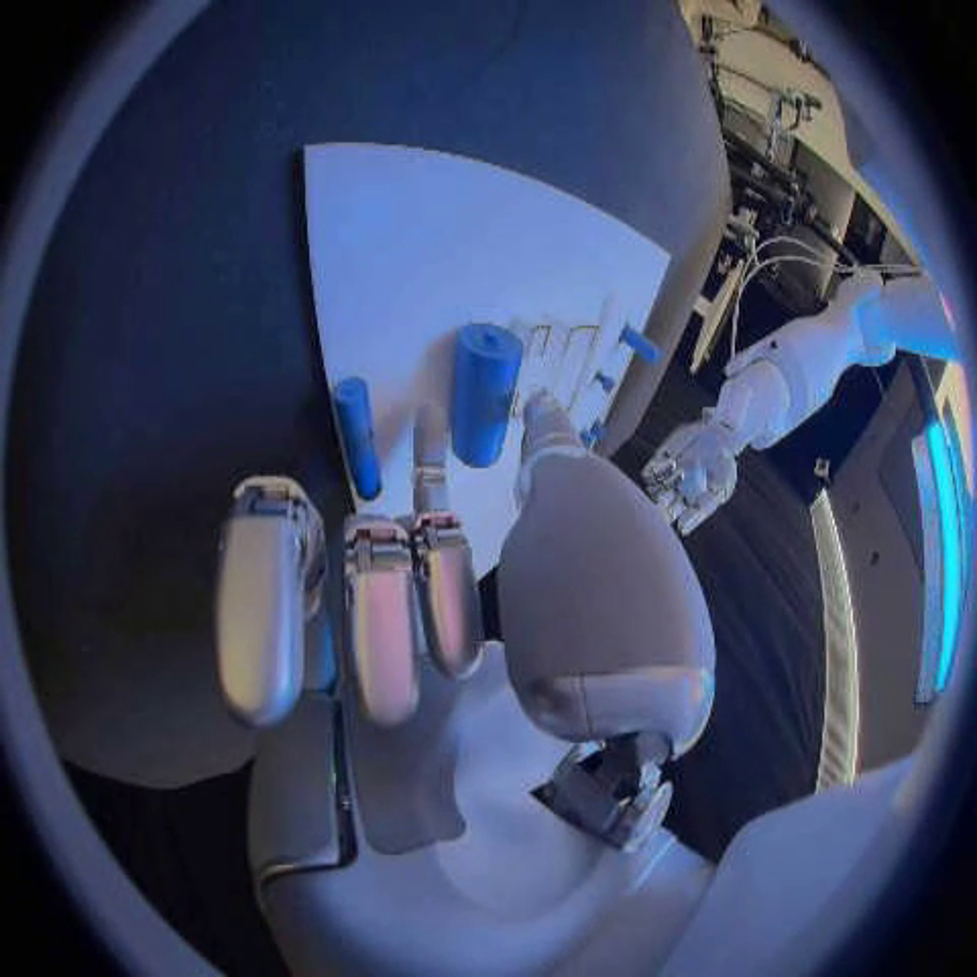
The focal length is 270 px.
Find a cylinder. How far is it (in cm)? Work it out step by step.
Position in the image: (487, 393)
Edge pixels: (450, 392), (513, 398)
Apparent size = sqrt((513 - 450)**2 + (398 - 392)**2) = 63 px
Real size ~ 3.2 cm
Distance = focal length * real size / apparent size = 270 * 3.2 / 63 = 13.7 cm
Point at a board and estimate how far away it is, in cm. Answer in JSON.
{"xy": [448, 267], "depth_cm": 10.6}
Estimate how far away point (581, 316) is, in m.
0.19
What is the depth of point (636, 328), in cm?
28.8
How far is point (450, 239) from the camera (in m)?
0.10
